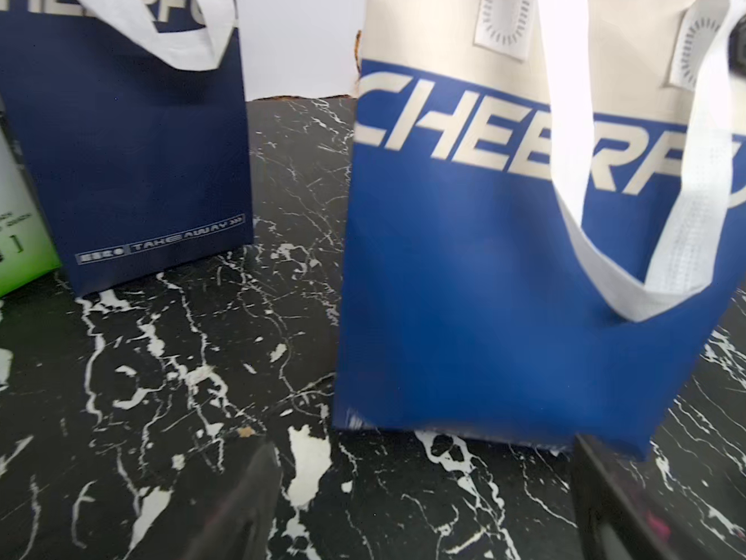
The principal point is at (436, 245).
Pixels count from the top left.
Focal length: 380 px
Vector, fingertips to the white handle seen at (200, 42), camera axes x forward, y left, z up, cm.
(11.2, 12.5, 15.3)

